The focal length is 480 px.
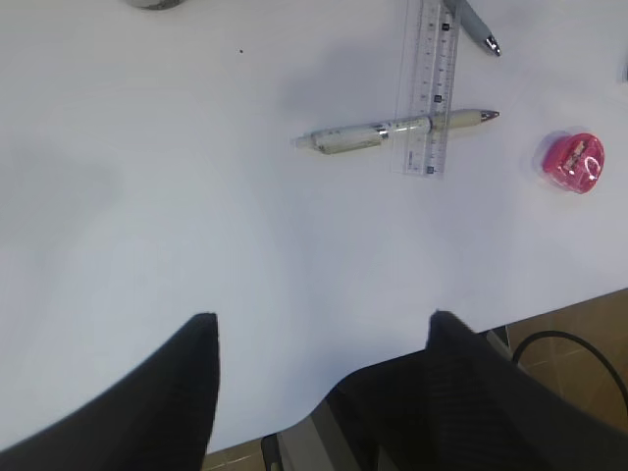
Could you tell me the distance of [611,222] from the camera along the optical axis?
1.228 feet

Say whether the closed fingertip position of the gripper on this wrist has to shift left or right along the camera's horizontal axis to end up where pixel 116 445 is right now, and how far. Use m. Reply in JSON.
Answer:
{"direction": "left", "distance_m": 0.030}

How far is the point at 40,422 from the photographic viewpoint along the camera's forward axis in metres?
0.307

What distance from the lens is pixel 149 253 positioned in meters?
0.316

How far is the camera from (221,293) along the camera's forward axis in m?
0.324

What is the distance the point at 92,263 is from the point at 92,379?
0.074 metres

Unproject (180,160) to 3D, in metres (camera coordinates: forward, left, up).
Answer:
(0.318, 0.089, 0.039)

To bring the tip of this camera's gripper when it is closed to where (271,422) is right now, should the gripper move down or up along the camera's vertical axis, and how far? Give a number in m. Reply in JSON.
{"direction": "down", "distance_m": 0.107}

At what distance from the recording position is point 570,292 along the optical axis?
369 millimetres

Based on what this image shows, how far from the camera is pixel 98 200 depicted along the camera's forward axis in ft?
1.018

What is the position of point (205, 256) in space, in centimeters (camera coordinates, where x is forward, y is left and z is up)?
(32.2, 7.3, -2.5)

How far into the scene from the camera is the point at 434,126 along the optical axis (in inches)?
13.54

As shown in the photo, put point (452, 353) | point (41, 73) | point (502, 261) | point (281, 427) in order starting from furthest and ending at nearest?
point (502, 261), point (281, 427), point (41, 73), point (452, 353)

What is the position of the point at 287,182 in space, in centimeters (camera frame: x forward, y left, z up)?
(33.0, 1.8, 2.6)

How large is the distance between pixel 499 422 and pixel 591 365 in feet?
4.453

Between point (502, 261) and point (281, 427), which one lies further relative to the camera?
point (502, 261)

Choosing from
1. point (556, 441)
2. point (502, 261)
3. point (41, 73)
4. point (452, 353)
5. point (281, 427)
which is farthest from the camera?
point (502, 261)

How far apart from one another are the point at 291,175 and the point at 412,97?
10.3 centimetres

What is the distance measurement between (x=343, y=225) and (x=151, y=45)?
0.173m

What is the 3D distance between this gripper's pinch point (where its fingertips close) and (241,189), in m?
0.218

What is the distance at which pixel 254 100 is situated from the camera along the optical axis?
32.6cm

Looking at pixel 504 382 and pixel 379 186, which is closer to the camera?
pixel 504 382

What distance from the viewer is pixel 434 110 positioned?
345 millimetres

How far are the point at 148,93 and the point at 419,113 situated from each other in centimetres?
18.5

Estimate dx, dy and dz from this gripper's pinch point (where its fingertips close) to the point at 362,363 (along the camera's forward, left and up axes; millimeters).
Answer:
(222, -31, -70)

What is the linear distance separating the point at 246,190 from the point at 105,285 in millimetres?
109

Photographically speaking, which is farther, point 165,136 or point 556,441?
point 165,136
